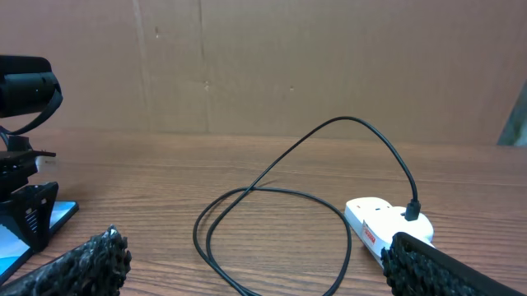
Prompt: lateral offset of the socket near (375, 226) from the end effector's fingertips. Measure in m.
Response: From here, 0.122m right.

Prompt: How far in front of the tool tip does the socket near (375, 226) sit along the gripper's axis, ignoring sideways offset, in m?
Response: 0.155m along the approach axis.

